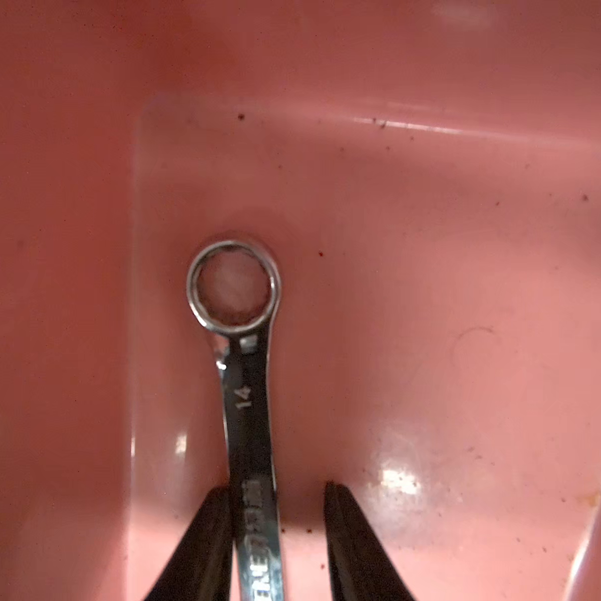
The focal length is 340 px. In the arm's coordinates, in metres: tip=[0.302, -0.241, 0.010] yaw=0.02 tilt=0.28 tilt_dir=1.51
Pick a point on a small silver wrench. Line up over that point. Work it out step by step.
Small silver wrench: at (247, 406)
Spot straight below the gripper: (282, 504)
Error right in the image ≈ -0.008 m
Error up in the image ≈ 0.030 m
Image right, in the arm's axes = (cos(yaw), sin(yaw)) = (cos(0.02), sin(0.02)) = (1.000, 0.020)
Image up, in the arm's axes = (-sin(yaw), cos(yaw)) = (-0.020, 1.000)
Move = error right × image right + error up × image up = -0.008 × (1.000, 0.020) + 0.030 × (-0.020, 1.000) = (-0.009, 0.030) m
Target = tip + move = (0.302, -0.241) + (-0.009, 0.030) = (0.293, -0.211) m
Distance to move = √((-0.009)² + 0.030²) = 0.031 m
Lined up to begin with (within 0.02 m)? 0.031 ≥ 0.02, so no
